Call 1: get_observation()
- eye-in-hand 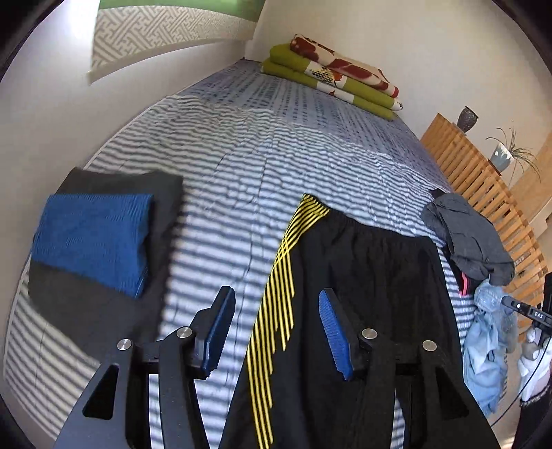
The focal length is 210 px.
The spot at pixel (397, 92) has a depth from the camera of 109 centimeters.
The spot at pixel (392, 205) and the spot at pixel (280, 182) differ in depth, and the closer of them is the spot at pixel (280, 182).
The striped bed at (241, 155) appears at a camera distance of 45 centimeters.
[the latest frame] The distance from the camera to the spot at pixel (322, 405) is 20 centimeters.
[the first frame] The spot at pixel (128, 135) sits 42 centimeters from the camera.
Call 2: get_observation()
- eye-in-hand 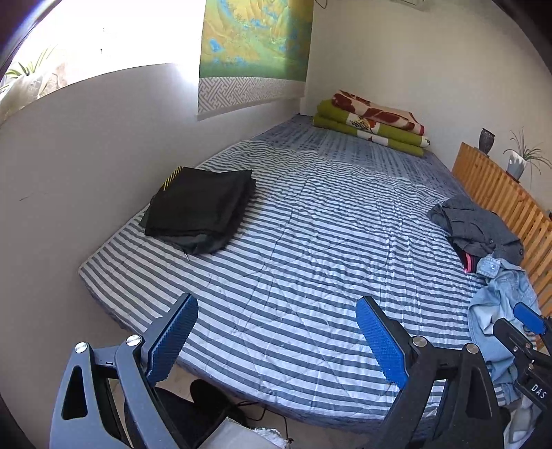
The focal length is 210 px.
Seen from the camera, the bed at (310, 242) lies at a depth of 53 centimeters.
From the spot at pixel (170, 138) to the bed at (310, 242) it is 60 centimeters.
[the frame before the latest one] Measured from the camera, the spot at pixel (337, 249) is 35 centimeters away.
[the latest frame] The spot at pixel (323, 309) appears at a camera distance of 39 centimeters.
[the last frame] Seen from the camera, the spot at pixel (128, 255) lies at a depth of 46 centimeters.
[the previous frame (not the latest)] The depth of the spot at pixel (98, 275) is 21 centimeters.
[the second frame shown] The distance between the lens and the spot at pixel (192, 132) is 73 centimeters.
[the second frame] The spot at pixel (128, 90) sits 39 centimeters from the camera.
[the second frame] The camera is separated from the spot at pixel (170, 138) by 63 centimeters.
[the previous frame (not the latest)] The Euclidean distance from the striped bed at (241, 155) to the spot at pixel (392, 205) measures 40 centimeters.
